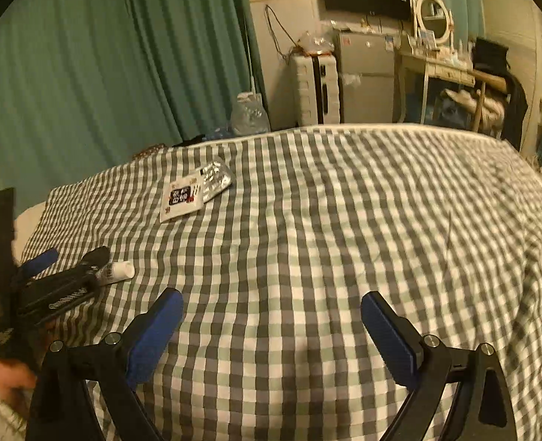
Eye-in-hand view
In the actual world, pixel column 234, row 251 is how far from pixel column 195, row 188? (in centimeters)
11.5 cm
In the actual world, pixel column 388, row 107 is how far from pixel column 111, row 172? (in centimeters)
168.3 cm
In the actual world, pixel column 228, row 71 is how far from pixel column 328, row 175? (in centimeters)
178.9 cm
